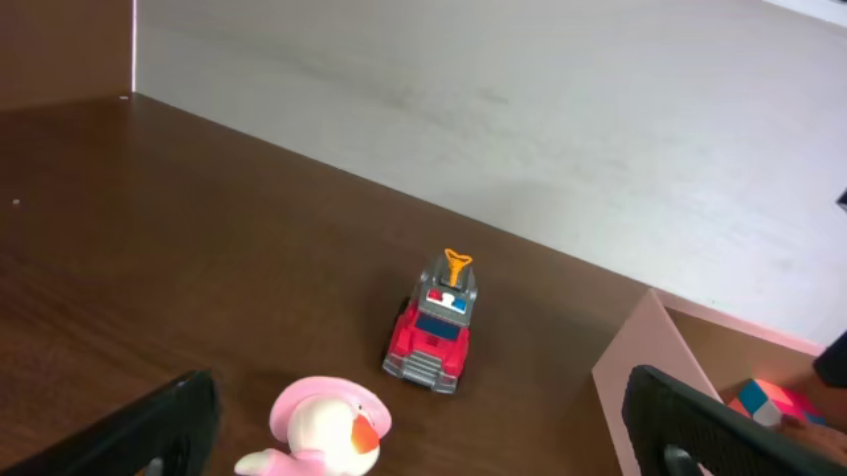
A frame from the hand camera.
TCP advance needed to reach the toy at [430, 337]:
17.8cm
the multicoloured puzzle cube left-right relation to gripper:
right
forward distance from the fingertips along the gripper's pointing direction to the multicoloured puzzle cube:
19.9cm
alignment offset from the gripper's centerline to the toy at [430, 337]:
right: 0.5cm and down: 13.0cm
